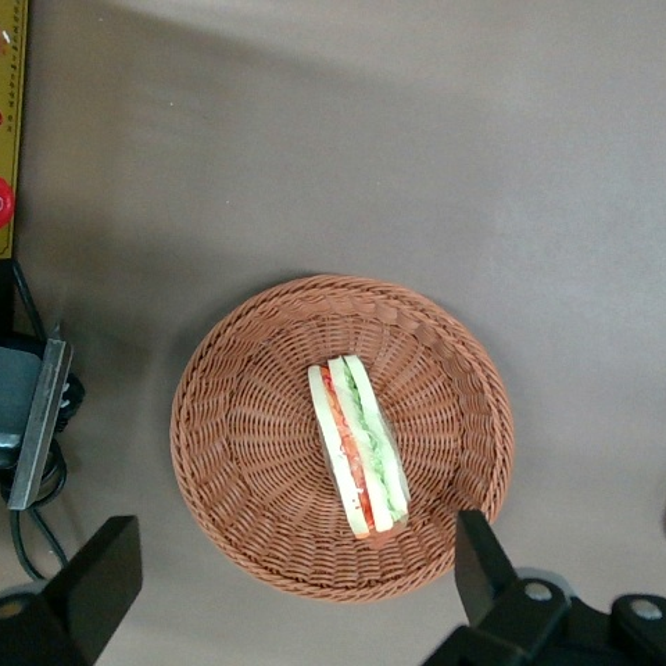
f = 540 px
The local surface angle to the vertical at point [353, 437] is 49°.
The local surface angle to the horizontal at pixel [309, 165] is 0°.
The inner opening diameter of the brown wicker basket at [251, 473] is 0.27 m.
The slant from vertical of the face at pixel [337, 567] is 37°.
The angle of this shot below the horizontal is 79°.
